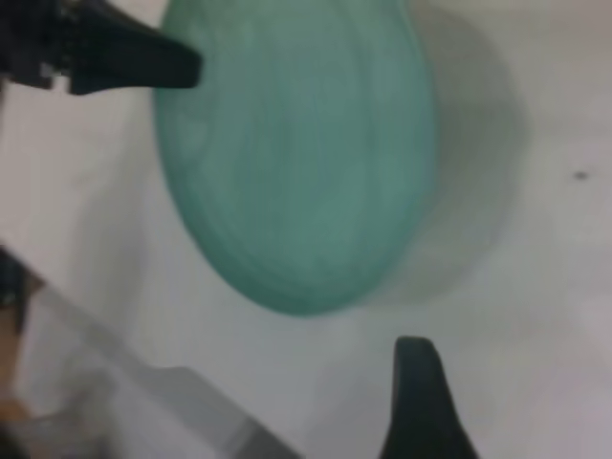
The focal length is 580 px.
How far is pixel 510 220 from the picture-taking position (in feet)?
1.048

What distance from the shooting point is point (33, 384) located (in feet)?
4.529

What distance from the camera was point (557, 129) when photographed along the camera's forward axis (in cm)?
30.7

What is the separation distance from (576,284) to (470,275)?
5.5 cm

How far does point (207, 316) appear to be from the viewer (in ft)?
1.545

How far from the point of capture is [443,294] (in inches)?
13.46

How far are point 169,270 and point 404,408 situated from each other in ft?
1.411

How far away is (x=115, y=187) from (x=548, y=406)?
425 millimetres

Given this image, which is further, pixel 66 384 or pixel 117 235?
pixel 66 384

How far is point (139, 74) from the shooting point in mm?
332

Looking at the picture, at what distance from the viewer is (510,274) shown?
1.043 ft

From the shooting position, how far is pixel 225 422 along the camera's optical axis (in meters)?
0.984

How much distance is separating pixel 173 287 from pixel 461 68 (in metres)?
0.294

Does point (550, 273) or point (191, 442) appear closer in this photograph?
point (550, 273)

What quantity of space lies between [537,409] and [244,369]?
21.5 cm

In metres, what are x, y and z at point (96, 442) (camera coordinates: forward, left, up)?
(1.209, 0.421, -0.428)

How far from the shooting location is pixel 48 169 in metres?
0.647

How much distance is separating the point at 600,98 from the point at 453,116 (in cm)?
7.8

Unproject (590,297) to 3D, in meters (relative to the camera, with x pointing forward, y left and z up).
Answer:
(0.292, -0.144, -0.032)

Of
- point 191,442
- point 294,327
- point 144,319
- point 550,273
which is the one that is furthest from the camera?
point 191,442

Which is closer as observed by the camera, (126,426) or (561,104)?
(561,104)

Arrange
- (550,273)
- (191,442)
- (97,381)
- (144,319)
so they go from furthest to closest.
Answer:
(97,381), (191,442), (144,319), (550,273)

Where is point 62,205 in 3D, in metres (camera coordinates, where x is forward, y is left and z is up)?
(0.625, 0.254, 0.031)
